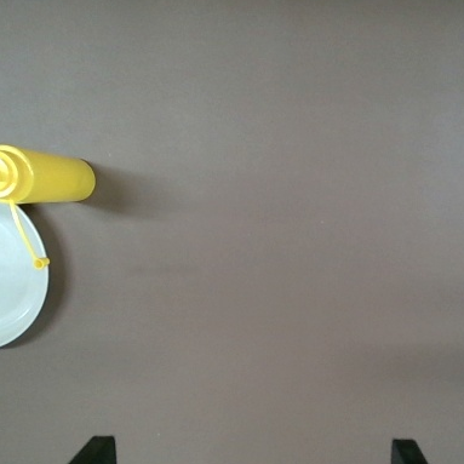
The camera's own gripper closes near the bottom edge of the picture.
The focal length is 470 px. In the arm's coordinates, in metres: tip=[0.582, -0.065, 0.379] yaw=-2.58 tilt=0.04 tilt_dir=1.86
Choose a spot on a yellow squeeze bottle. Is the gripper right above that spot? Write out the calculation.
Yellow squeeze bottle: at (15, 175)
Going straight down, the gripper lands at: (280, 279)
Offset right in the image ≈ -0.208 m
Offset up in the image ≈ 0.112 m
Image right, in the arm's axes = (cos(yaw), sin(yaw)) = (cos(-2.58), sin(-2.58)) = (-0.846, -0.533)
Image up, in the arm's axes = (-sin(yaw), cos(yaw)) = (0.533, -0.846)
Move = offset right × image right + offset up × image up = -0.208 × (-0.846, -0.533) + 0.112 × (0.533, -0.846) = (0.236, 0.016) m
Goal = tip + move = (0.582, -0.065) + (0.236, 0.016) = (0.818, -0.049) m
Distance to move = √(0.236² + 0.016²) = 0.237 m
Lined up (within 0.02 m)? 0.237 ≥ 0.02, so no
